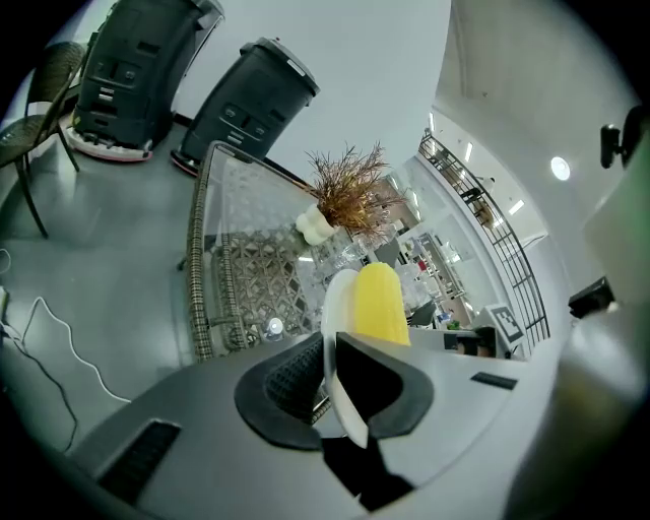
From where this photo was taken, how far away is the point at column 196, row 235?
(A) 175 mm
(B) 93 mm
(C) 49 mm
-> A
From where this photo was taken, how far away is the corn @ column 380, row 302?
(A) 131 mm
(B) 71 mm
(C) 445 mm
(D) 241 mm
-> A
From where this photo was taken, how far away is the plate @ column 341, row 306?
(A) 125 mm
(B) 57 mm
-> A
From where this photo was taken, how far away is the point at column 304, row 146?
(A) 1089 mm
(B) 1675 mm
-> B
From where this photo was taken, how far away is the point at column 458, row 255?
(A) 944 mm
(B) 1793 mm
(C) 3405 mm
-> C
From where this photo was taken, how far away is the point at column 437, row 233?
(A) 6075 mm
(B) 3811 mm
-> B
